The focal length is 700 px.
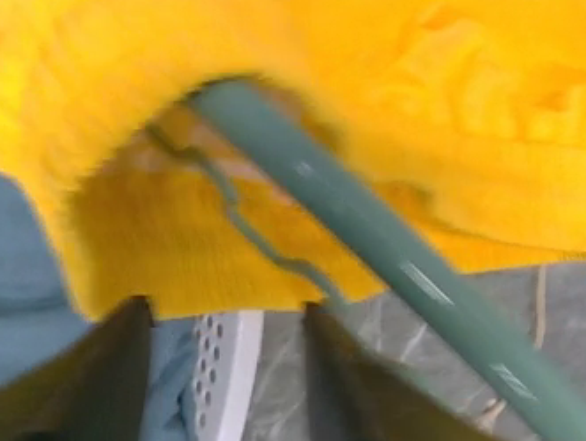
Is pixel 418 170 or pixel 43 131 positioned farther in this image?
pixel 418 170

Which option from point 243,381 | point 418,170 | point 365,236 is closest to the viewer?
point 365,236

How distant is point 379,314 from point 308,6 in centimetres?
22.1

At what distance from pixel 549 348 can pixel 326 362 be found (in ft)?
1.394

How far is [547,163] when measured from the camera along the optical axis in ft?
1.021

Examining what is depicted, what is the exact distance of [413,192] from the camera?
30.2cm

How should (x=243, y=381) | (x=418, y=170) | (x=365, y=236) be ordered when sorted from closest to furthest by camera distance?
(x=365, y=236), (x=418, y=170), (x=243, y=381)

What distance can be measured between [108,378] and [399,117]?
220 mm

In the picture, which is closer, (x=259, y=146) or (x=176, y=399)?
(x=259, y=146)

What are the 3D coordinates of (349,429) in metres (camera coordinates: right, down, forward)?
(0.007, 0.025, 0.083)

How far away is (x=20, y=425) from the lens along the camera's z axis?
0.251 feet

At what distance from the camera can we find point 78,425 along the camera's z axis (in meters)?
0.084

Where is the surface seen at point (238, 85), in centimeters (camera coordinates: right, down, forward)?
(-1.1, -2.6, 13.2)

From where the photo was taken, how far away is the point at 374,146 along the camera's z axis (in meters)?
0.291

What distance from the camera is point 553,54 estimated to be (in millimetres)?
323

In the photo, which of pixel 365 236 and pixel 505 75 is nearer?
pixel 365 236

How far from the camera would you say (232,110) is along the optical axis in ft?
0.431

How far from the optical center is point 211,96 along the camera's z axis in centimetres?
13.2

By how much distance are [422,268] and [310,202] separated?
2.4 centimetres

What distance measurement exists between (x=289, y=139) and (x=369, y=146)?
0.533 feet

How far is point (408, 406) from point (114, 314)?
0.204ft

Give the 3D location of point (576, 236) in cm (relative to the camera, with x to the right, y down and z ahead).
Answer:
(12.7, 0.7, 31.8)

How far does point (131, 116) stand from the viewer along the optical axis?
13.2cm
